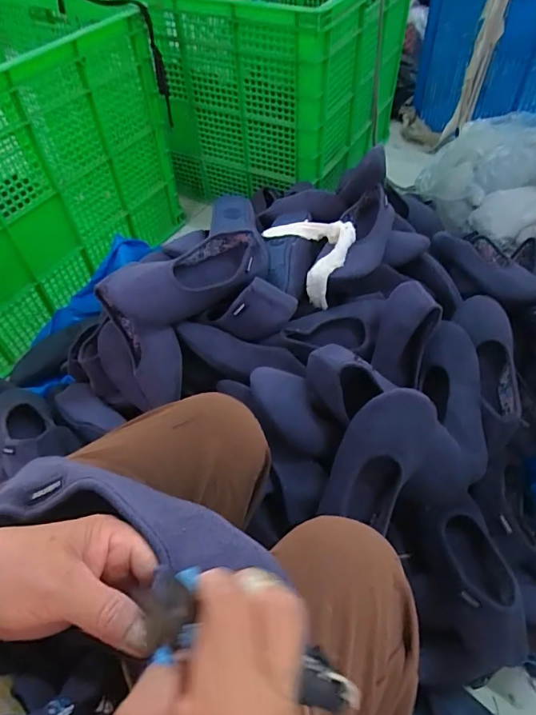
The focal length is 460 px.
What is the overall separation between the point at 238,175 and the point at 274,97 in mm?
249

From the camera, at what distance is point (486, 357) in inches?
28.35

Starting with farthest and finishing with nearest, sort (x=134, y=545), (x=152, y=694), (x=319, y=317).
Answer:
(x=319, y=317) → (x=134, y=545) → (x=152, y=694)

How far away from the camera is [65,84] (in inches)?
35.36

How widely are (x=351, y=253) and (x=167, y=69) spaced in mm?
888

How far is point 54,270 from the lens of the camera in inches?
41.64

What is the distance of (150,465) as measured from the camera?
0.389 meters

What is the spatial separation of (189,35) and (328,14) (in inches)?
14.89

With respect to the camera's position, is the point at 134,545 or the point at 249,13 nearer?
the point at 134,545

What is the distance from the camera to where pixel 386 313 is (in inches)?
27.09

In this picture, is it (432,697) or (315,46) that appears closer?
(432,697)

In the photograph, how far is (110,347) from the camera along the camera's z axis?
0.704 metres

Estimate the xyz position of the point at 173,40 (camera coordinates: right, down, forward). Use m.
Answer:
(-0.239, -0.799, 1.148)

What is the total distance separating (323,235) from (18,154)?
62.0cm

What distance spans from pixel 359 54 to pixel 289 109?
239 mm

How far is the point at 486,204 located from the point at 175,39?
877mm

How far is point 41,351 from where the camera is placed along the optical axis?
3.359 feet

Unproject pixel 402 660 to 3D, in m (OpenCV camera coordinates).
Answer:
(0.093, 0.209, 0.315)

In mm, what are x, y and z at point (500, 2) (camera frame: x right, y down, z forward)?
(642, -980, 1260)

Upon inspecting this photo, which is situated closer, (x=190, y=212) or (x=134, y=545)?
(x=134, y=545)

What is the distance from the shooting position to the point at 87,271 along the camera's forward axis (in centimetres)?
115.2

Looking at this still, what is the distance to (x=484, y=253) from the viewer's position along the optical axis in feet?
3.162

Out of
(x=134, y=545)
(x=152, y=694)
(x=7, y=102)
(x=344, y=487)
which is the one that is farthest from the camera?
(x=7, y=102)
